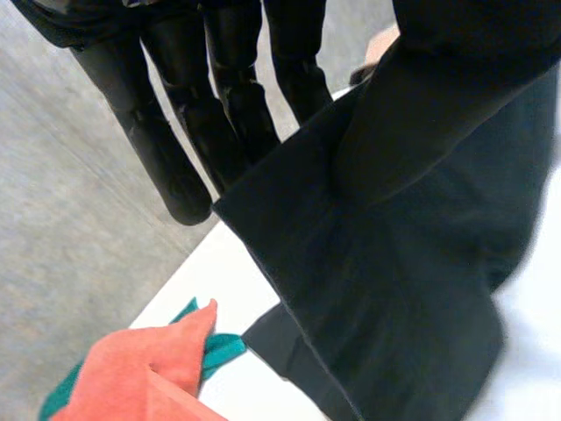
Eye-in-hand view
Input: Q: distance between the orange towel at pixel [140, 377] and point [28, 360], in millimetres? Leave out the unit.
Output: 345
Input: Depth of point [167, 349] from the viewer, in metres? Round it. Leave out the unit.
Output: 0.48
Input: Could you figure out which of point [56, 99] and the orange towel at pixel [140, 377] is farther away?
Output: point [56, 99]
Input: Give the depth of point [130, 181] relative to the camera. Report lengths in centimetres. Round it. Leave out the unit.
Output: 75
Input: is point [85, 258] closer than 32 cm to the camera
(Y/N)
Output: N
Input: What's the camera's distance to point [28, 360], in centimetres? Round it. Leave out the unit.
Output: 66
